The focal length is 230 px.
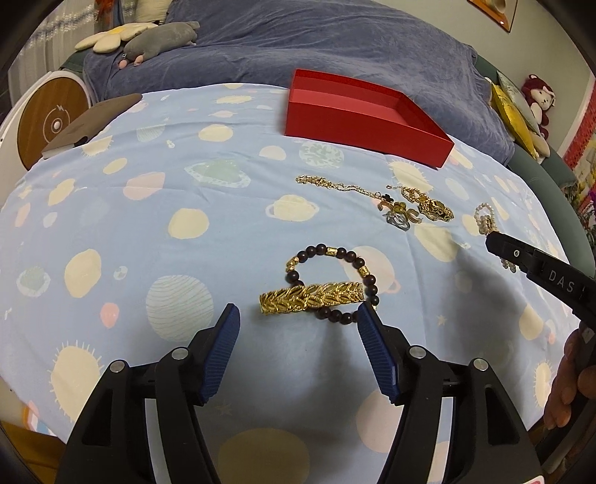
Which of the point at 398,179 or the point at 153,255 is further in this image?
the point at 398,179

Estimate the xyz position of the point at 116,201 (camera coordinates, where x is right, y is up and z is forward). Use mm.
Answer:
(-180, 49, 171)

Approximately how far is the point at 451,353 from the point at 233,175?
0.248 metres

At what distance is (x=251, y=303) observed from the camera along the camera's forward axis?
0.143 meters

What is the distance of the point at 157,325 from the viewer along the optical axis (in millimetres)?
122

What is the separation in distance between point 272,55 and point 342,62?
0.937 ft

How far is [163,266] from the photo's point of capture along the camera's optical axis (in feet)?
0.477

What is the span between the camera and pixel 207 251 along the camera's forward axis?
159 mm

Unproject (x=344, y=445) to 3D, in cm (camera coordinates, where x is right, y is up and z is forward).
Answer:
(2.6, -11.5, 9.8)

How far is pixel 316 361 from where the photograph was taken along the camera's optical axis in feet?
0.419

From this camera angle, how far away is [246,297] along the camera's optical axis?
14.5cm

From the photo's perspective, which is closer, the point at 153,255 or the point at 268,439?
the point at 268,439

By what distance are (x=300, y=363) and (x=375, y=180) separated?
20.5 cm

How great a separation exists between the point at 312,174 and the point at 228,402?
0.691 ft

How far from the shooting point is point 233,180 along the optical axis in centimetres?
20.6

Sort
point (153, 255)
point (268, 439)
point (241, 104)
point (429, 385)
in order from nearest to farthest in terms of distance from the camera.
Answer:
point (429, 385) → point (268, 439) → point (153, 255) → point (241, 104)

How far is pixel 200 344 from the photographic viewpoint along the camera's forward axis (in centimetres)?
8.0
